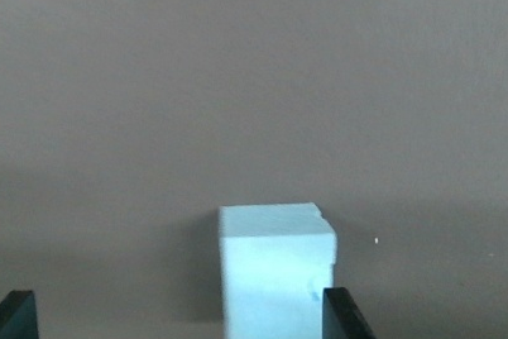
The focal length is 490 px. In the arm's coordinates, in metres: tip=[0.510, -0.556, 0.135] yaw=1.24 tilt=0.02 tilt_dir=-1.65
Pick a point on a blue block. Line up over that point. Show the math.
Blue block: pixel (274, 273)
Where the gripper would land: (200, 211)
Gap right in the image ≈ 0.041 m
Gap up in the image ≈ -0.022 m
Image right, in the arm's axes = (cos(yaw), sin(yaw)) = (cos(1.24), sin(1.24)) = (0.325, 0.946)
Image up, in the arm's axes = (-sin(yaw), cos(yaw)) = (-0.946, 0.325)
Move = gap right * image right + gap up * image up = 0.041 * (0.325, 0.946) + (-0.022) * (-0.946, 0.325) = (0.034, 0.032) m
Goal = tip + move = (0.510, -0.556) + (0.034, 0.032) = (0.544, -0.524) m
Distance to move = sqrt(0.034^2 + 0.032^2) = 0.047 m
Lined up before the move (within 0.02 m)? 0.047 >= 0.02, so no
